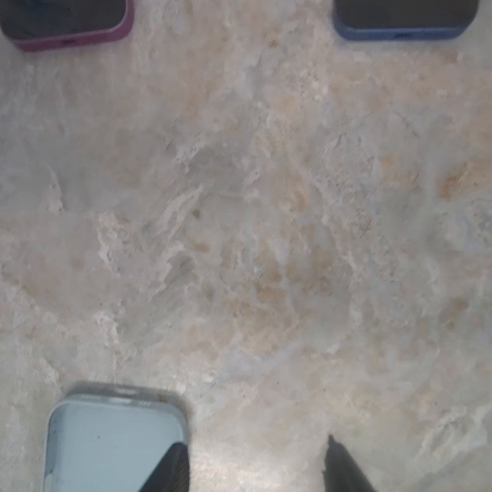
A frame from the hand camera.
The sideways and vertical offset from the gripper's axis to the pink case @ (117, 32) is 2.8in left and 4.8in up.
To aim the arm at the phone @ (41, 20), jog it 4.4in left and 5.0in up.
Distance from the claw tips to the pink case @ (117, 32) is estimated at 8.0in.
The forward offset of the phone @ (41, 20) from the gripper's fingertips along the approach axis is 5.9in.
